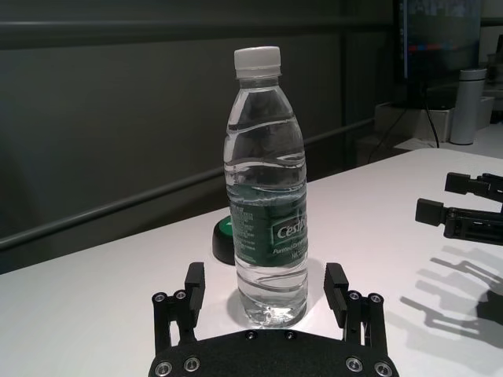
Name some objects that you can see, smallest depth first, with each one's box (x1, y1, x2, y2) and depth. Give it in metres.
clear plastic water bottle: [224, 46, 307, 327]; 0.225 m
green and black button: [212, 216, 235, 265]; 0.375 m
grey thermos bottle: [450, 69, 486, 145]; 0.892 m
black monitor: [395, 0, 481, 84]; 0.918 m
white box: [375, 97, 494, 142]; 0.990 m

